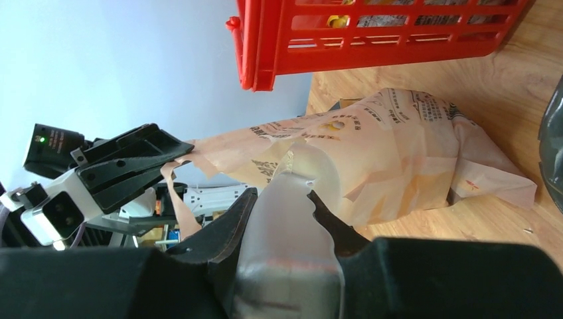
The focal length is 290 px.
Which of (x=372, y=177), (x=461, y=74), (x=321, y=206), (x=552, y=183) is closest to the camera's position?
(x=321, y=206)

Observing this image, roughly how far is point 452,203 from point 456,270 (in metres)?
0.33

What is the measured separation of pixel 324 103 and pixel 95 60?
594 millimetres

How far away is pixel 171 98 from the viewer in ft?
2.68

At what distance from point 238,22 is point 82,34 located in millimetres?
593

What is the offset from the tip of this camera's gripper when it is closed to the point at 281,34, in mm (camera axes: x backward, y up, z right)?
(-41, 100, 8)

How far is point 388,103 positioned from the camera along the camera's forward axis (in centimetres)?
27.3

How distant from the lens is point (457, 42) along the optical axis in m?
0.24

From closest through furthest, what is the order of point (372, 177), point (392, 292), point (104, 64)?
point (392, 292) < point (372, 177) < point (104, 64)

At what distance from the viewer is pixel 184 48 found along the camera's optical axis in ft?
2.44

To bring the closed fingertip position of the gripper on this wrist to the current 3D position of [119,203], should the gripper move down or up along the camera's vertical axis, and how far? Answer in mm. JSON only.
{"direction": "down", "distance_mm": 35}

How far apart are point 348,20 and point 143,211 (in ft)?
1.91

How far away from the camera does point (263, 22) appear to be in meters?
0.18

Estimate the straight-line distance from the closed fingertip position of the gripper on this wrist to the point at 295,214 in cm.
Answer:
5.0

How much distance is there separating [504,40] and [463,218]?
183 mm

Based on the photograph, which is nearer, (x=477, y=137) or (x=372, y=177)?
(x=372, y=177)

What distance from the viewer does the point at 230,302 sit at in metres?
0.07

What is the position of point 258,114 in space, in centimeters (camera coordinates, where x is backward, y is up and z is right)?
(-90.2, 13.7, -6.3)

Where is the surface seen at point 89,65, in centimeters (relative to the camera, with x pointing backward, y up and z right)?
(-72.4, 23.7, -48.6)

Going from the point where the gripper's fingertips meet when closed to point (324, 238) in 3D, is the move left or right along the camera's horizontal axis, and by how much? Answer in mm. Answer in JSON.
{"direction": "right", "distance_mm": 19}

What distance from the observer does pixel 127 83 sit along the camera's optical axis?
0.77 meters

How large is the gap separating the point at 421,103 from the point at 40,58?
33.82 inches

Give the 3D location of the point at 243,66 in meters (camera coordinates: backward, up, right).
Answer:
(-0.199, 0.064, -0.024)

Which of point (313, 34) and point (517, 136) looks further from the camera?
point (517, 136)

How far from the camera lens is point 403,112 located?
26.4 centimetres

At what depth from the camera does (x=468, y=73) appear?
0.30 metres
